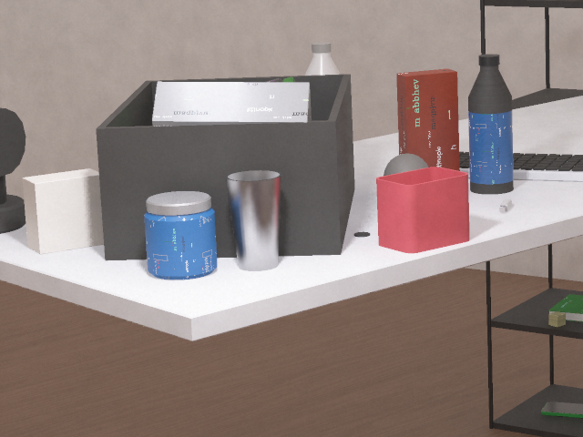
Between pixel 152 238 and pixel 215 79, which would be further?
pixel 215 79

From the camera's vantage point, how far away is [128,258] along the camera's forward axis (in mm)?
2302

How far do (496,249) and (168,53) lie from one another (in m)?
3.349

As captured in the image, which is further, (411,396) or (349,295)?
(411,396)

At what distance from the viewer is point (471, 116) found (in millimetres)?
2579

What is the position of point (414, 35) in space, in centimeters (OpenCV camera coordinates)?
(34.5, -51.1, 507.3)

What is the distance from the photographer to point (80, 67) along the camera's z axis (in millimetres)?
5792

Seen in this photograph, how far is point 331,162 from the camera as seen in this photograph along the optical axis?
2253 mm

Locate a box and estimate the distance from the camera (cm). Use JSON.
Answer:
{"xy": [63, 210], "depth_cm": 235.5}

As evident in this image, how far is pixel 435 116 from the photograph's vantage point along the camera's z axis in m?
2.615

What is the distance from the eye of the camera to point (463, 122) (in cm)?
317.3

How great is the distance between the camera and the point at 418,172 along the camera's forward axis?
2.343 m

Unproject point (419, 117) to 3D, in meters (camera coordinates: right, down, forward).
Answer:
(0.184, -0.145, 2.608)

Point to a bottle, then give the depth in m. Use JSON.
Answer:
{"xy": [490, 130], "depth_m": 2.566}

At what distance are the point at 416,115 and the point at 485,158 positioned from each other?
4.69 inches

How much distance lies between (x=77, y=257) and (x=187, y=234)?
0.217 m

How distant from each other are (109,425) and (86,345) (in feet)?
2.070

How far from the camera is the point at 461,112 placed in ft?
16.536

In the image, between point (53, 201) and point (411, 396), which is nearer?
point (53, 201)
